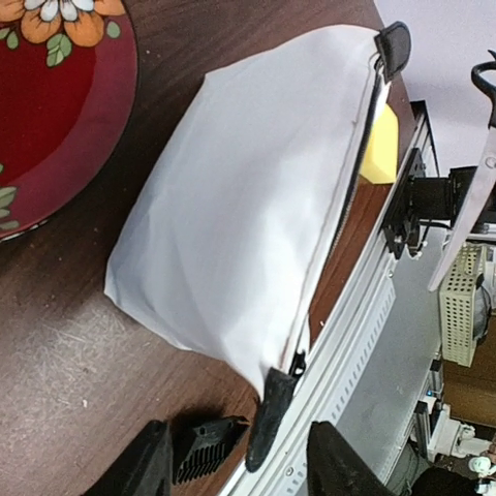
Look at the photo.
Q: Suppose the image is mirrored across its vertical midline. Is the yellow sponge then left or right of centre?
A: Left
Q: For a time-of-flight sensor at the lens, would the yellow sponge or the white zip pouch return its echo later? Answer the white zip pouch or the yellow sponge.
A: The yellow sponge
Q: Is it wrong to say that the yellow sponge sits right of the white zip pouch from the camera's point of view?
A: No
